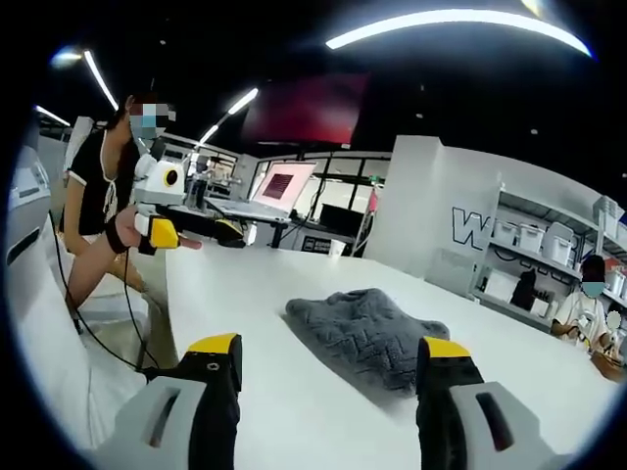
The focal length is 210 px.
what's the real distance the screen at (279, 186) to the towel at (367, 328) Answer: 73.5 cm.
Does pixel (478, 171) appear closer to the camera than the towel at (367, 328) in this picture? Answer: No.
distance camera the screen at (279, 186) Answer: 84.8 cm.
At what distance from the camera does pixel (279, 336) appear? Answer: 27.8 cm.
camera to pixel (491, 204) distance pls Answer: 198.3 cm.
